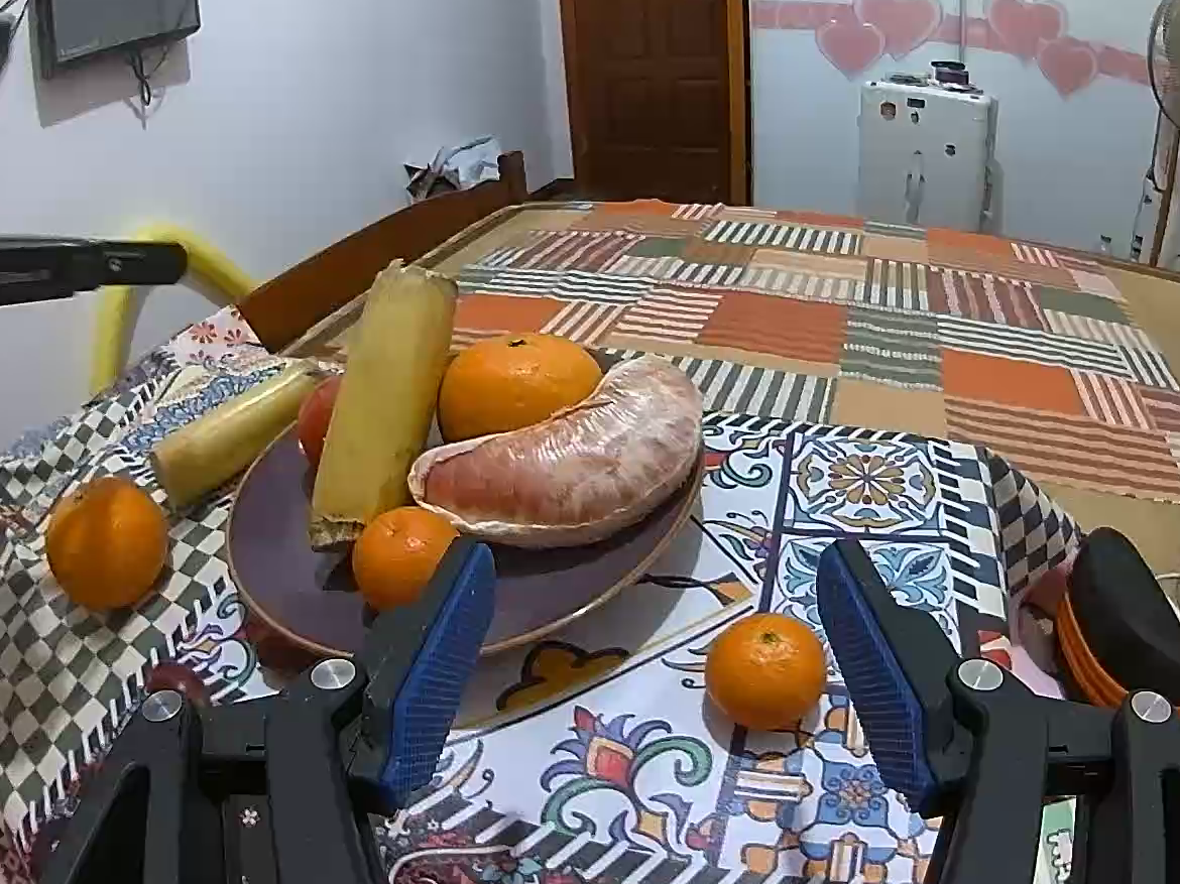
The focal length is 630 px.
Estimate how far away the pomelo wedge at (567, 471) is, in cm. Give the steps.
True size: about 4.5 cm
Edges: (544, 420), (600, 540)
Size in pixels = sqrt((600 - 544)^2 + (540 - 420)^2) = 132 px
Depth = focal length * true size / size in pixels = 630 * 4.5 / 132 = 21.5 cm
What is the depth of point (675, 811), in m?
0.140
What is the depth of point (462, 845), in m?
0.129
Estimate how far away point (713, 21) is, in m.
2.278
